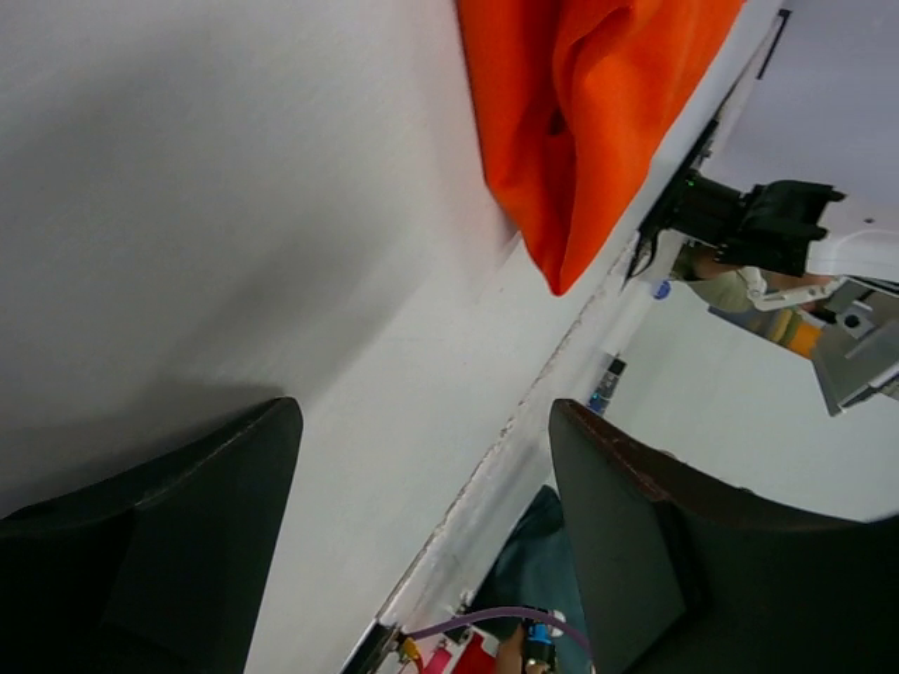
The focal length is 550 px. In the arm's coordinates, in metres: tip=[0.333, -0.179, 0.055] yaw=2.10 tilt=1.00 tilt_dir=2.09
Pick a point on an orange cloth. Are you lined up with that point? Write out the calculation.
Orange cloth: pixel (582, 83)
Spot straight below the gripper: (337, 359)
Error right in the image ≈ 0.073 m
Error up in the image ≈ 0.061 m
Image right, in the arm's axes = (cos(yaw), sin(yaw)) = (cos(2.10), sin(2.10)) = (-0.505, 0.863)
Image up, in the arm's axes = (-sin(yaw), cos(yaw)) = (-0.863, -0.505)
Move = error right · image right + error up · image up = 0.073 · (-0.505, 0.863) + 0.061 · (-0.863, -0.505) = (-0.090, 0.032) m
New position = tip + move = (0.333, -0.179) + (-0.090, 0.032) = (0.243, -0.147) m
Length of the move = √((-0.090)² + 0.032²) = 0.096 m
Lined up (within 0.02 m)? 0.096 ≥ 0.02, so no
